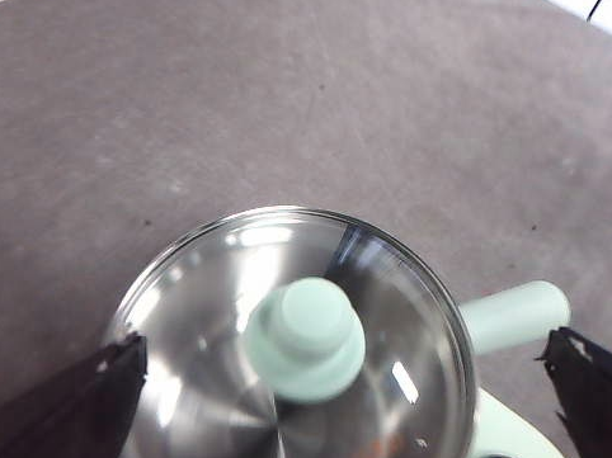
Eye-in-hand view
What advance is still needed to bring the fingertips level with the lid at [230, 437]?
7.8 centimetres
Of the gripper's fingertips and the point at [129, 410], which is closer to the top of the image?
The gripper's fingertips
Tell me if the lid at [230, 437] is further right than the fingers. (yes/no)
No
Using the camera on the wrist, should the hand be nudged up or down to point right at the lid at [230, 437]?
Down
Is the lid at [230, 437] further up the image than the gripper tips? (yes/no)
No
